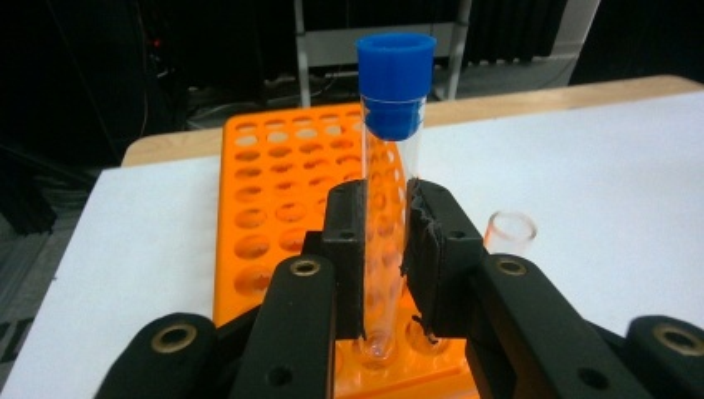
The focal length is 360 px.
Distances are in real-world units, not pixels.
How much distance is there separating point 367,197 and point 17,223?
4.724 ft

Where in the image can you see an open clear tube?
(508, 230)

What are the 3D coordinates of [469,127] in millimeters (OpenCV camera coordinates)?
(126, -78, 387)

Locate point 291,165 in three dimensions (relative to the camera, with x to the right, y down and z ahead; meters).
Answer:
(-0.041, -0.024, 0.246)

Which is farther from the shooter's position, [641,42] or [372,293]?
[641,42]

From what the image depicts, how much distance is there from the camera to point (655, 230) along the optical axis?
0.266 m

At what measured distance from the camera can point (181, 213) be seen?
0.907 feet

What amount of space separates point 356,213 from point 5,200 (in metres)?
1.387

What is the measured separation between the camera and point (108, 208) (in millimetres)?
280

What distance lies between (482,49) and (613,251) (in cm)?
229.1

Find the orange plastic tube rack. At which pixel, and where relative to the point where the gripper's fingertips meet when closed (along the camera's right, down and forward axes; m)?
(274, 200), offset (-0.056, -0.007, 0.101)

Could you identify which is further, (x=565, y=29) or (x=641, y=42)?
(x=565, y=29)

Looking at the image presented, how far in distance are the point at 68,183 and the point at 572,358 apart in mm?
1421

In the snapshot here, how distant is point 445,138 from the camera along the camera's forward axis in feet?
1.205

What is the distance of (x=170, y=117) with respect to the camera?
139.7 centimetres

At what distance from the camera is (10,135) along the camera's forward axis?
43.22 inches

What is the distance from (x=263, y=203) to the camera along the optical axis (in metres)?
0.213

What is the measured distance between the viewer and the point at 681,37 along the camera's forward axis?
1029 millimetres

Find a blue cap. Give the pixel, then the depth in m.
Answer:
[396, 75], 0.061 m

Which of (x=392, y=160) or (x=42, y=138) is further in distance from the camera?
(x=42, y=138)
